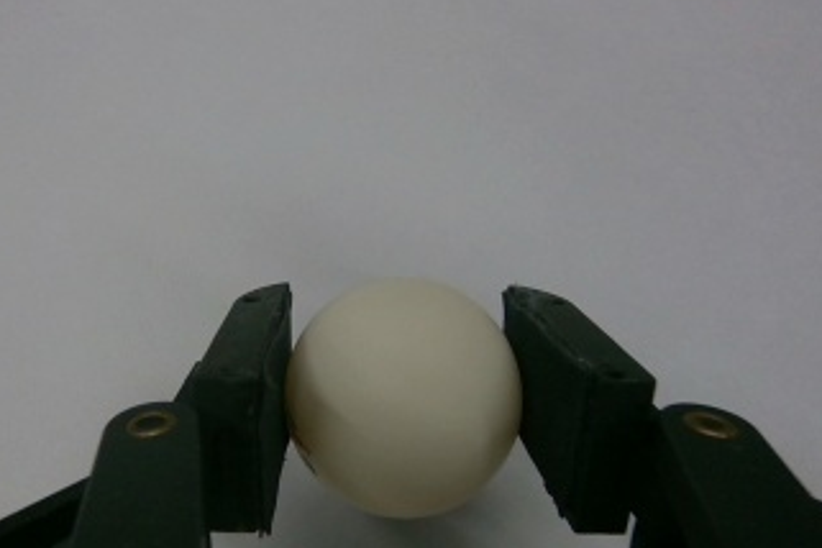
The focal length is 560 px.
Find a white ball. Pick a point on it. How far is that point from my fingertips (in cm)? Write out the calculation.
Where the fingertips would meet: at (396, 328), depth ≈ 11.2 cm
White ball: at (403, 405), depth ≈ 7.1 cm
Ahead = object depth − fingertip depth = 7.1 − 11.2 = -4.1 cm
Right of the fingertips ≈ -0.2 cm
Down from the fingertips ≈ 0.8 cm
Straight-line distance = √(ahead² + right² + down²) = √((-4.1)² + (-0.2)² + 0.8²) = 4.2 cm
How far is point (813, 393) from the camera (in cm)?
13.3
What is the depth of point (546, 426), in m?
0.08
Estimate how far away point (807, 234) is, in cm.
15.6
